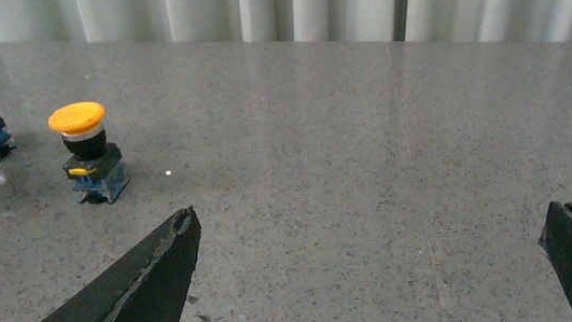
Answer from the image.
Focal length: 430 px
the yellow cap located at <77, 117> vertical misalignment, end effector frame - 8.4 centimetres down
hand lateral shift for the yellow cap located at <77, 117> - 19.1 centimetres to the left
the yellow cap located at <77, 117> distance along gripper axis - 19.6 centimetres
